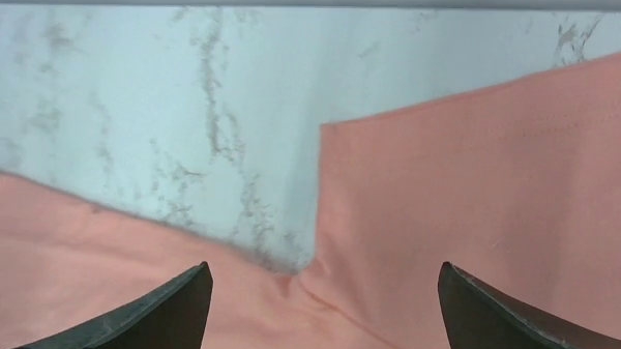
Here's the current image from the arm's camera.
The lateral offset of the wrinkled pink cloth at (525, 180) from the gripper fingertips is 10 centimetres right.
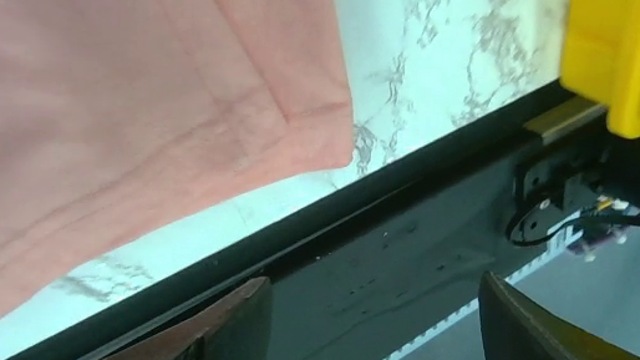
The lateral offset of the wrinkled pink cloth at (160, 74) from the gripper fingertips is 8 centimetres left.
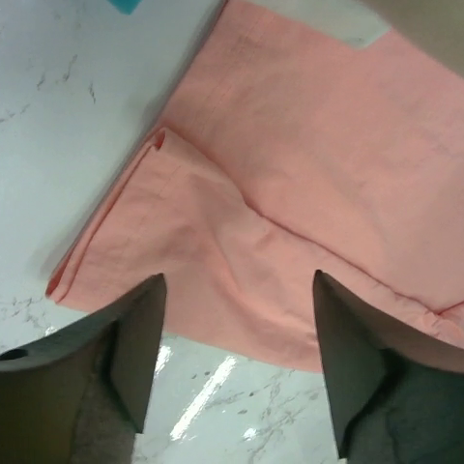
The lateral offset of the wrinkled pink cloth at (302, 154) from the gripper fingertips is 4 centimetres right.
